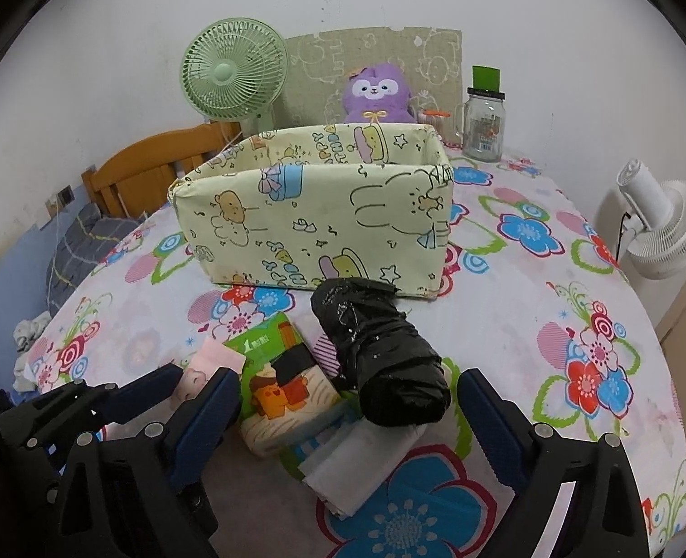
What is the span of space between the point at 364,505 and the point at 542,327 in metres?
0.16

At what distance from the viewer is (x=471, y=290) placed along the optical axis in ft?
0.65

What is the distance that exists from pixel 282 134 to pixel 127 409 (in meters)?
0.29

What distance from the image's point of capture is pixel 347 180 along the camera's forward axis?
0.14 metres

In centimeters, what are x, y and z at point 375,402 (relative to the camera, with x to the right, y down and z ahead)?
(1.3, 4.9, 10.2)

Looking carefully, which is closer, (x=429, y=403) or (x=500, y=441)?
(x=500, y=441)

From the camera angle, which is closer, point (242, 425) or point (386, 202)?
point (242, 425)

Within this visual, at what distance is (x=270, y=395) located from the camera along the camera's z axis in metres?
0.13

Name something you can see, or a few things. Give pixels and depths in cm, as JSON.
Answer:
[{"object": "white folded pack", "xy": [355, 468], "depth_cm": 10.1}, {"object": "green tissue pack", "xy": [282, 382], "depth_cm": 13.2}, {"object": "black roll", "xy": [380, 359], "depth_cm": 11.5}]

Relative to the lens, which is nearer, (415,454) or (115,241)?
(415,454)

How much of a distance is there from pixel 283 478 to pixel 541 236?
318 mm

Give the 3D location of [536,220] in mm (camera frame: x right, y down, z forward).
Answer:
(231, -74, 272)

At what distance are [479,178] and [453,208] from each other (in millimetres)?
129

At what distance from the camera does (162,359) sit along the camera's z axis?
0.577 ft

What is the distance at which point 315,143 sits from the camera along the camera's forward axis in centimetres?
27.2

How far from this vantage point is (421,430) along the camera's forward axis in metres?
0.12

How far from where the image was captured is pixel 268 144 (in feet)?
0.93

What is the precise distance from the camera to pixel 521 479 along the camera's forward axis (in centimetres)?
5.0
